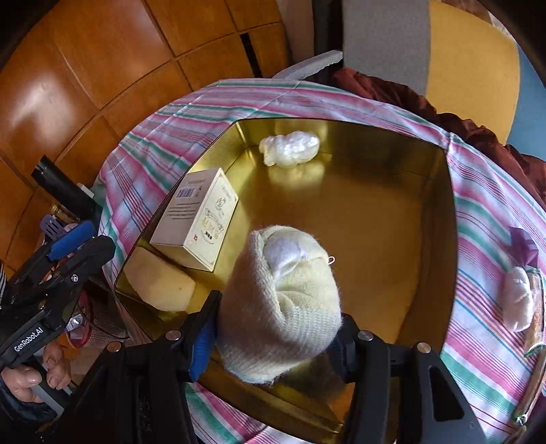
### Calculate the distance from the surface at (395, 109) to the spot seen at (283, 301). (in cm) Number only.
40

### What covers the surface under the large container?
A striped, patterned fabric

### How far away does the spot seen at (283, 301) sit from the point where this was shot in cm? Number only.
7

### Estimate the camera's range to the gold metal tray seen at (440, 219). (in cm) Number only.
14

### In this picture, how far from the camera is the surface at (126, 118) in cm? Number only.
58

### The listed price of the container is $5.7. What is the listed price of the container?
The container is listed at $5.7.

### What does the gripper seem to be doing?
Holding a bundled cloth

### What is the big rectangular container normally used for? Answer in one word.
Storage

